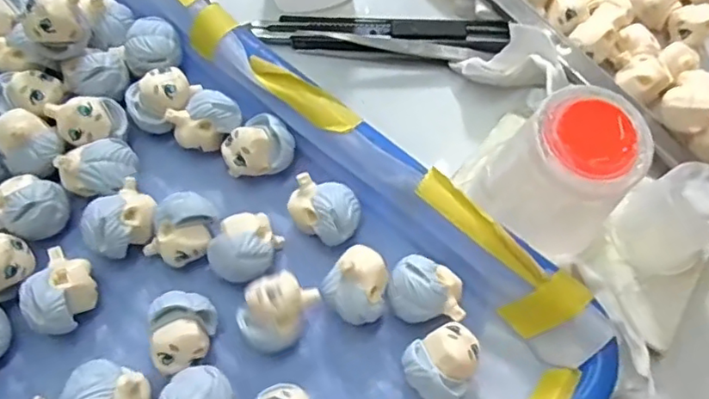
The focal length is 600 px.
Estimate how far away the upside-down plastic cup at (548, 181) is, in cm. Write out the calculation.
Opposite edges: (627, 100), (511, 232)
Real size ≈ 6.4 cm
Size in pixels = √((627 - 511)² + (232 - 100)²) = 176 px
Depth = focal length × real size / size in pixels = 600 × 6.4 / 176 = 21.8 cm
